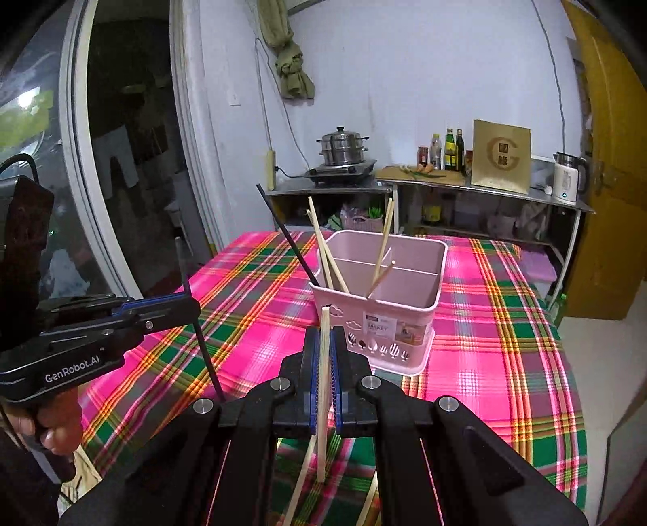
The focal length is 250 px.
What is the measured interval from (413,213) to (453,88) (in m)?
0.852

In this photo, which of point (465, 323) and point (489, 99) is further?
point (489, 99)

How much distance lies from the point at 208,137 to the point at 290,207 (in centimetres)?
69.2

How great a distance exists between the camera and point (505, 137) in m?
0.726

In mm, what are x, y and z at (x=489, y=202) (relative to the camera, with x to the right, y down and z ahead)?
(965, -398, 1153)

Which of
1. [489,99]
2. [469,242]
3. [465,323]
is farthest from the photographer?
[489,99]

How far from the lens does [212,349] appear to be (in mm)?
356

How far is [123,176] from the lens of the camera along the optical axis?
1.829 metres

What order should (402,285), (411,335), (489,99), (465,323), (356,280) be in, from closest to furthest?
(411,335), (402,285), (356,280), (465,323), (489,99)

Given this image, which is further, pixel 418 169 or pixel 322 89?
pixel 322 89

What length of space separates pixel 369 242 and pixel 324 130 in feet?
4.939

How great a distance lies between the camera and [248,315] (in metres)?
0.420

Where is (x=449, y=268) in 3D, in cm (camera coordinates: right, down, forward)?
(25.7, -0.5, 45.8)

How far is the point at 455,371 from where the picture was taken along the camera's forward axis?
0.866ft

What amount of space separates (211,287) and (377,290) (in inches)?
15.47

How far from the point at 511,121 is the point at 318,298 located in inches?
62.39

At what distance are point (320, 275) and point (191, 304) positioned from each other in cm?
18.3

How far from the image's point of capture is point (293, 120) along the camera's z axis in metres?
1.511

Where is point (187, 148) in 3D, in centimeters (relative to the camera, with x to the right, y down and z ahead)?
(-71.5, -65.5, 107.3)

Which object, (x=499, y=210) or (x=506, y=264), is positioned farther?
(x=499, y=210)

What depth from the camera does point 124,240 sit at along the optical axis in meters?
2.304

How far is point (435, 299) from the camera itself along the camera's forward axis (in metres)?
0.231

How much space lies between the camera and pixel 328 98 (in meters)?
1.366
